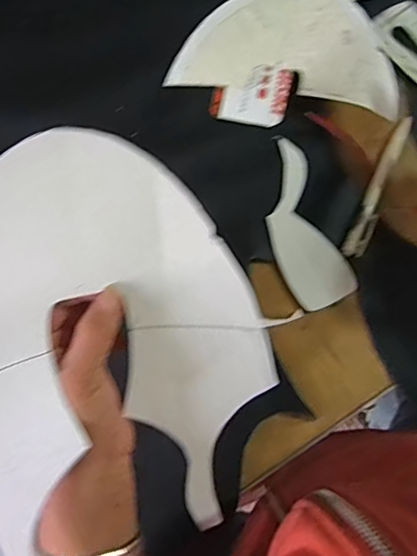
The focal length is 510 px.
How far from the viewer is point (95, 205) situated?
11.23 inches

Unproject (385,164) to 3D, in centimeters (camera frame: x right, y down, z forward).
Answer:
(14.2, -9.4, 42.2)

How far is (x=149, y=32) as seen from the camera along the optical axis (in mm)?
454

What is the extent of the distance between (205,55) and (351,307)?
0.253m

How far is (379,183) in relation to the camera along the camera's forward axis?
0.418m

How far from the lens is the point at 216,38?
450mm

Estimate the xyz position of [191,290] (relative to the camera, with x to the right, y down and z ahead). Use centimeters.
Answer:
(-1.1, 0.6, 31.3)

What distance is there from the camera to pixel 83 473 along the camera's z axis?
0.920 feet

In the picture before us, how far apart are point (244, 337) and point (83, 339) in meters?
0.101

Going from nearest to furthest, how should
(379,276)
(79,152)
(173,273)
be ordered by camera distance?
(79,152)
(173,273)
(379,276)

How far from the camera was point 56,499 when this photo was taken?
282 mm

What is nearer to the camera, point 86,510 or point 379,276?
point 86,510

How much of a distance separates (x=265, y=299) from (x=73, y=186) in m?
0.191

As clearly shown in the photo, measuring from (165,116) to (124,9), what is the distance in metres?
0.125

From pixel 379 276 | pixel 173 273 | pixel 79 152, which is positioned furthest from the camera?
pixel 379 276

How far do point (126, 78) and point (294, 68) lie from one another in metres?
0.152

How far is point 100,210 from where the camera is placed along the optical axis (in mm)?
287

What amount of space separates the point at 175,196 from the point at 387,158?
216mm

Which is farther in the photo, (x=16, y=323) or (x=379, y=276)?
(x=379, y=276)

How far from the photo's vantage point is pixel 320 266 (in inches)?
16.30

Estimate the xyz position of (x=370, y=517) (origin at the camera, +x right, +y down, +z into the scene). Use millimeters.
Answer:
(75, 111, 268)

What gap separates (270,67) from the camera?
446 mm

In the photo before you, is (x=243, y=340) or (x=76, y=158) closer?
(x=76, y=158)
